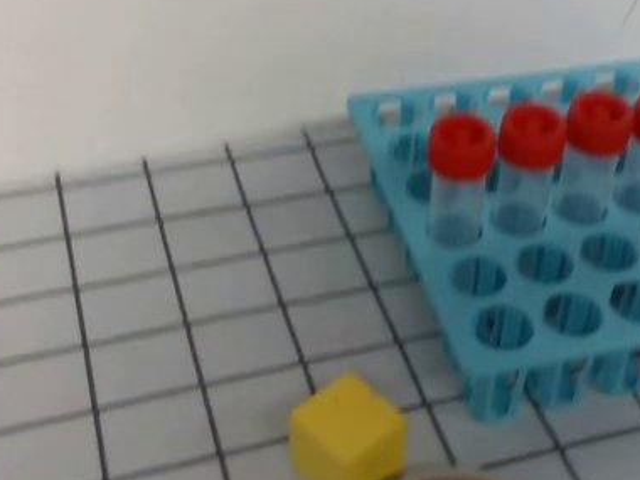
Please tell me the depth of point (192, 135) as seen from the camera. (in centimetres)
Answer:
63 cm
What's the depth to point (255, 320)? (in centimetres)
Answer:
53 cm
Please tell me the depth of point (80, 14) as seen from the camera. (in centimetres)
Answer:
56 cm
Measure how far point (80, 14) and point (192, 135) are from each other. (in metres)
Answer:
0.10 m
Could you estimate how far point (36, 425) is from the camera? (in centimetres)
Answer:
48 cm
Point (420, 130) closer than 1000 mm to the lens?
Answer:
yes
